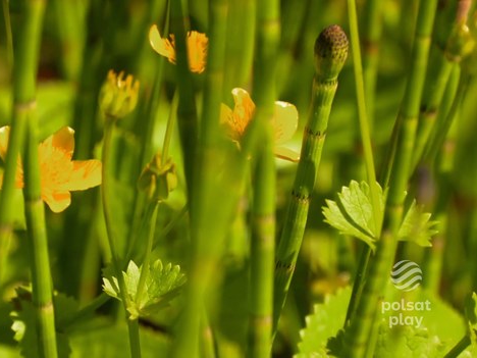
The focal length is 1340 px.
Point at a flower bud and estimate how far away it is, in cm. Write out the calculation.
Position in the image: (118, 95)
Edge pixels: (111, 118), (124, 73)
Size in pixels = √((124 - 111)² + (118 - 73)²) = 47 px
Actual size ≈ 1.5 cm
Distance = focal length × actual size / size in pixels = 1340 × 1.5 / 47 = 42.8 cm
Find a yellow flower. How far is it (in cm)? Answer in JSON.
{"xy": [55, 168], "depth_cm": 47.3}
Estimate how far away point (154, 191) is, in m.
0.418
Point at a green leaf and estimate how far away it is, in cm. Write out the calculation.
Position in the image: (364, 220)
Edge pixels: (322, 207), (436, 232)
Size in pixels = √((436 - 322)² + (232 - 207)²) = 117 px
Actual size ≈ 4.1 cm
Distance = focal length × actual size / size in pixels = 1340 × 4.1 / 117 = 47.0 cm
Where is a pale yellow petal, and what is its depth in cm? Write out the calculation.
Position in the image: (243, 109)
Edge pixels: (242, 89), (242, 135)
Size in pixels = 135 - 89 = 46 px
Actual size ≈ 1.6 cm
Distance = focal length × actual size / size in pixels = 1340 × 1.6 / 46 = 46.6 cm
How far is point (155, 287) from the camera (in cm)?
45.7
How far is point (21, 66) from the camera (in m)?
0.379
